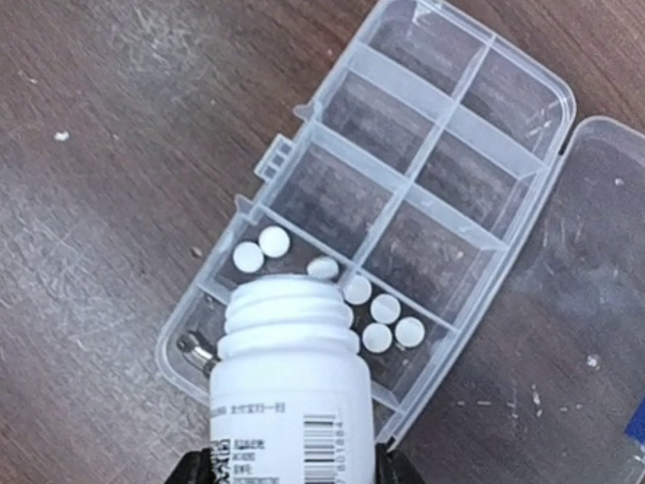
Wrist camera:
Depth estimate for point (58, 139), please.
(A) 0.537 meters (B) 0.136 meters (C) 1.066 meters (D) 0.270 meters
(B)
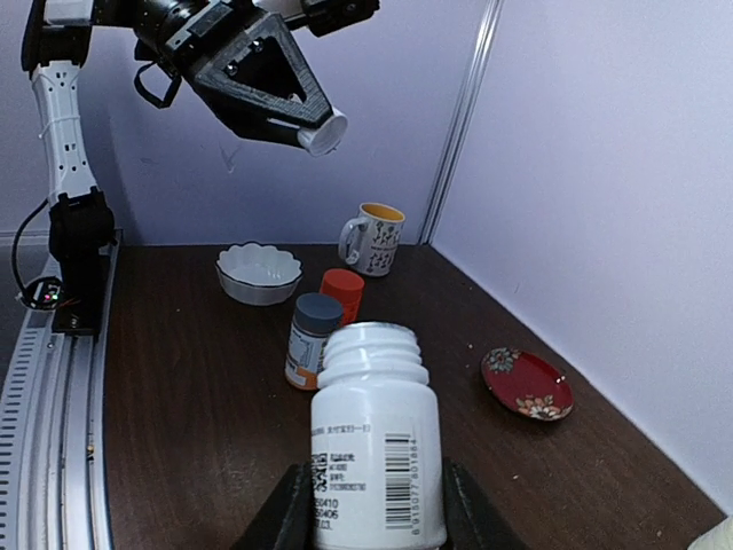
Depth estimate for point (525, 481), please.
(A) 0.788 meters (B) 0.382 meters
(B)
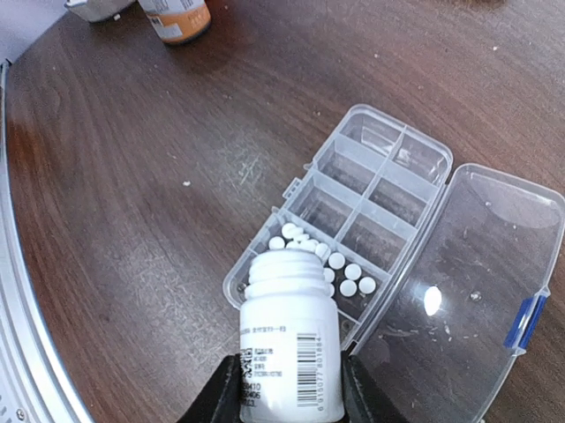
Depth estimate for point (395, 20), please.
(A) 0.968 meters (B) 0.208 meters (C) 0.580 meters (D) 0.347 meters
(B)
